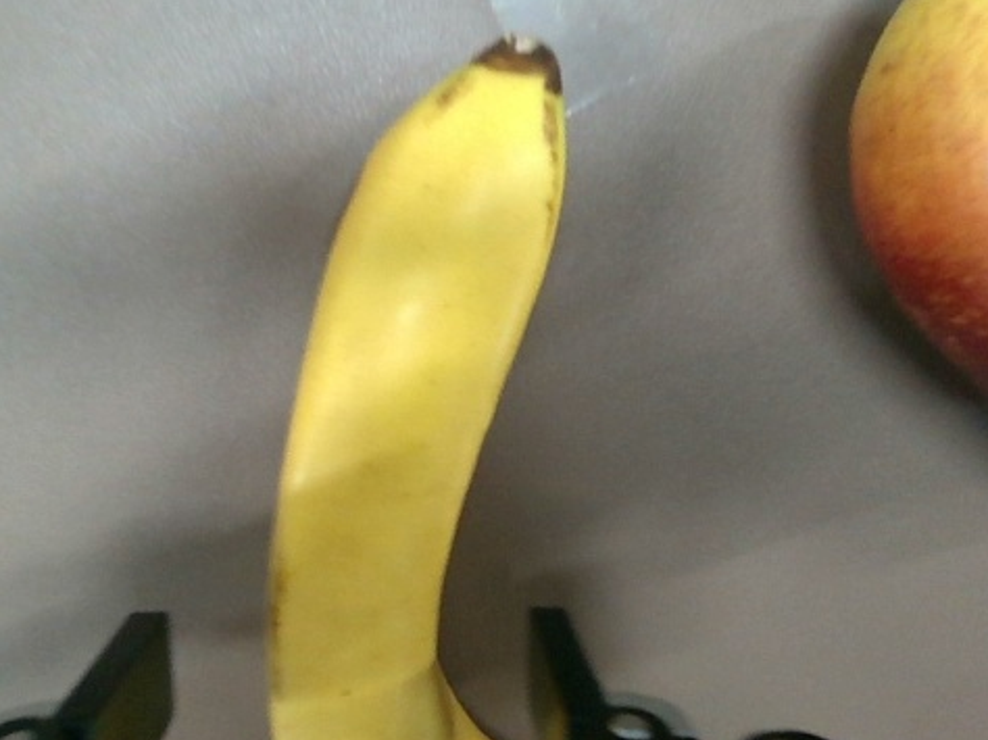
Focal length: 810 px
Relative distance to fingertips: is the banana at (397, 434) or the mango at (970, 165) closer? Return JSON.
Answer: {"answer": "banana"}
